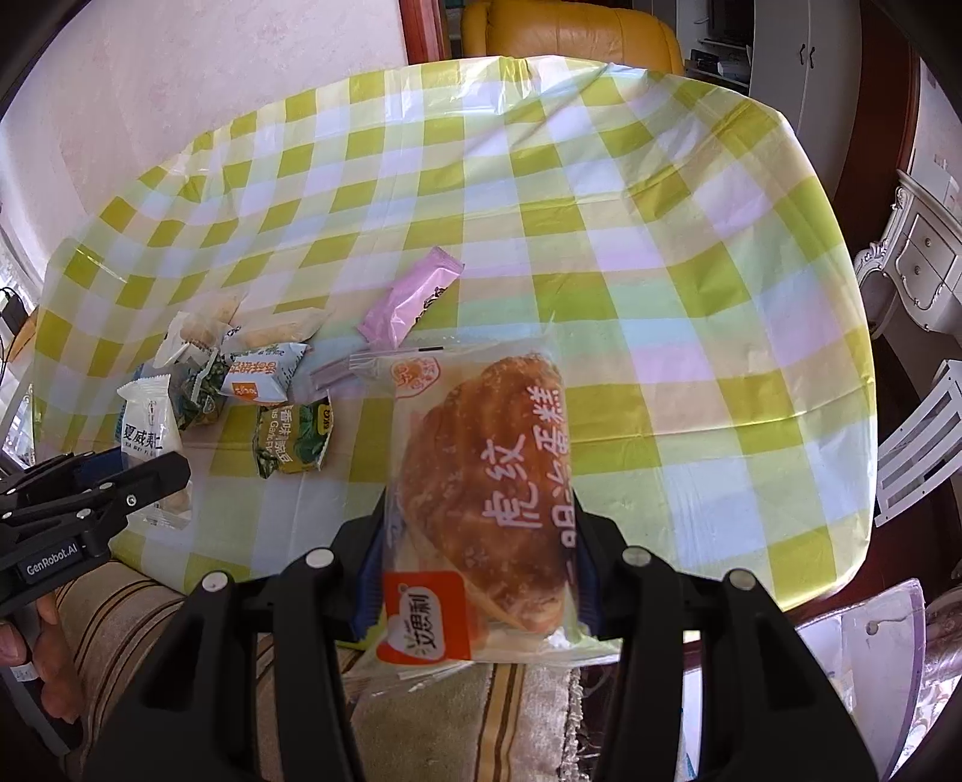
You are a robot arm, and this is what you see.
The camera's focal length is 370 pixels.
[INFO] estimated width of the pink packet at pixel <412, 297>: 2.9 cm
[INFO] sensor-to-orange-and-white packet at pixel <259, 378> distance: 20.6 cm
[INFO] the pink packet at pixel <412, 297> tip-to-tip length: 8.5 cm
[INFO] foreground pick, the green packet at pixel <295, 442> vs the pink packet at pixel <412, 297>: The green packet
